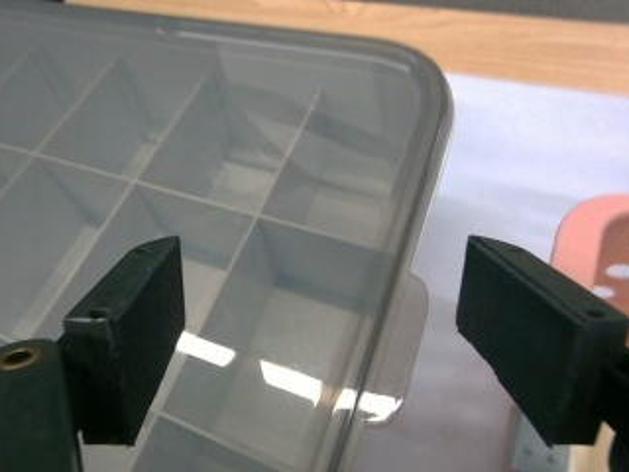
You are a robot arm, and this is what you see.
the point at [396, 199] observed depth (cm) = 15.1
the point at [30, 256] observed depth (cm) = 20.5
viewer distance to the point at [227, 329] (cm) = 16.6
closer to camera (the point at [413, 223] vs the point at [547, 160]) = point at [413, 223]
